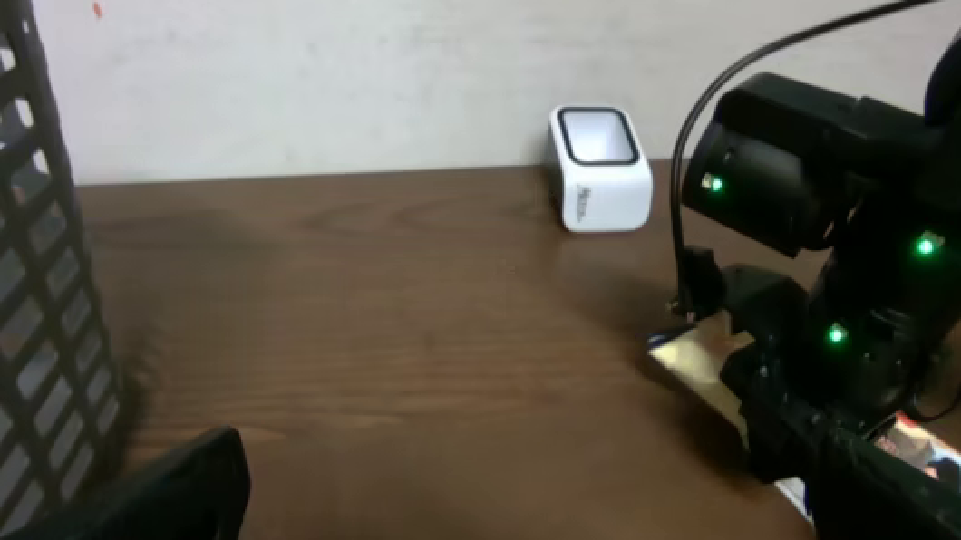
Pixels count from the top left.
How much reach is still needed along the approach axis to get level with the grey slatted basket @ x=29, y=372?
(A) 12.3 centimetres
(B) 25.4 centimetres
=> (A) 12.3 centimetres
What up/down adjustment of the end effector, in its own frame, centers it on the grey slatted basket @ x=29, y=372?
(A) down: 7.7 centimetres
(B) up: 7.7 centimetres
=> (A) down: 7.7 centimetres
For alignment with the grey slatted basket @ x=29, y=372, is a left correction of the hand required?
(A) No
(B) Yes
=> (B) Yes
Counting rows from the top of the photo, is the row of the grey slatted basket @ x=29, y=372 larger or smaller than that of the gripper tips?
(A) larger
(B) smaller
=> (B) smaller
